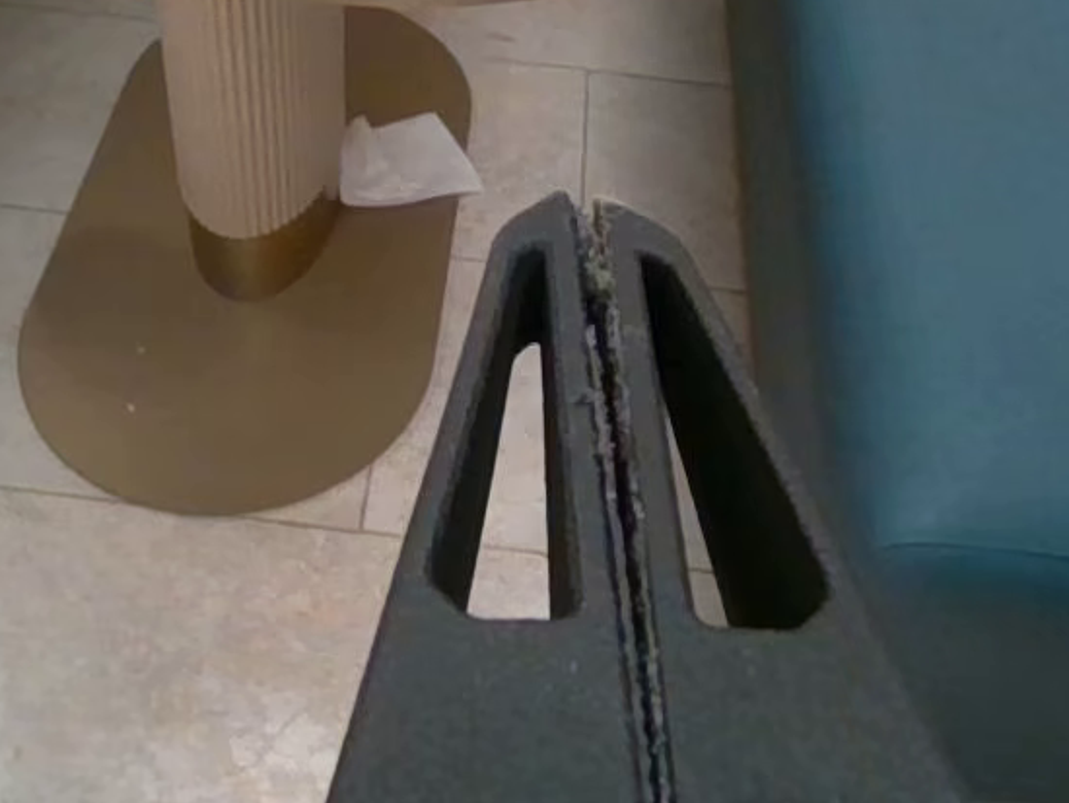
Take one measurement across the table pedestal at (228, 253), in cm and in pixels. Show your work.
Physical span ≈ 38.2 cm
Opposite edges: (64, 226), (444, 289)
Span in the image = √((444 - 64)² + (289 - 226)²) = 385 px
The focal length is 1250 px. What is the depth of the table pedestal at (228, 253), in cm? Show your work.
Depth = focal length × physical span / span in the image = 1250 × 38.2 / 385 = 124.0 cm
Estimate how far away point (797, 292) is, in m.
0.822
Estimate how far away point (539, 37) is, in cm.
146.7
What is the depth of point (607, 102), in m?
1.397
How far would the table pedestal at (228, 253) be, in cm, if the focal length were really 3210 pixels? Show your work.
Depth = focal length × physical span / span in the image = 3210 × 38.2 / 385 = 318.5 cm
